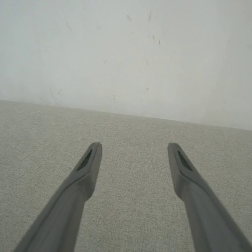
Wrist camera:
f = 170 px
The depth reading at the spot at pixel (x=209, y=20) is 18.1 inches.
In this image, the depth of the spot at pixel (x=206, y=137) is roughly 16.3 inches.
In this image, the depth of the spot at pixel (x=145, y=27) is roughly 20.1 inches.
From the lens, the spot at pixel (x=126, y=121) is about 18.8 inches away.
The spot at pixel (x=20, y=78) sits 28.5 inches from the camera.
